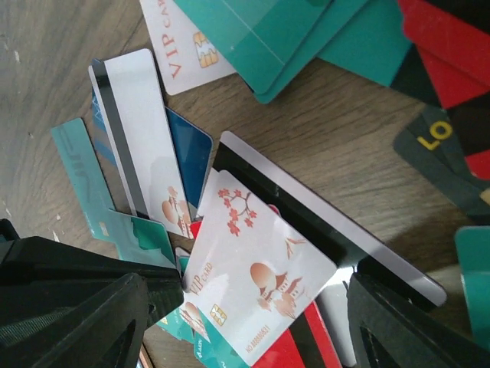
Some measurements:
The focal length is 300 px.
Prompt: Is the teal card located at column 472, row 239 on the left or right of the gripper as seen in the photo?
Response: right

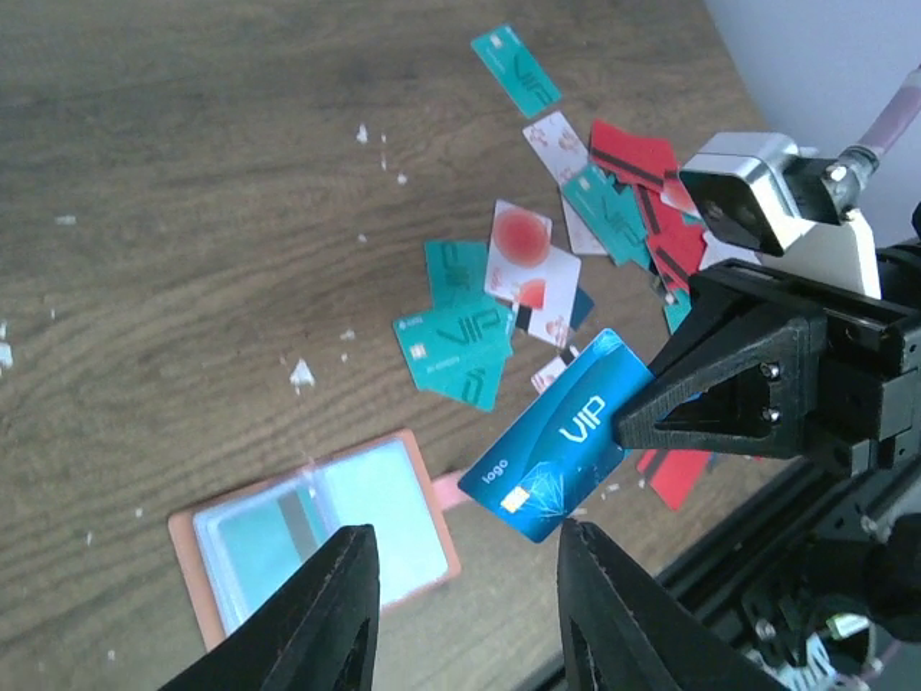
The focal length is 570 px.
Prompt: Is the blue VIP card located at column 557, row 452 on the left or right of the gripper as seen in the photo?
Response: right

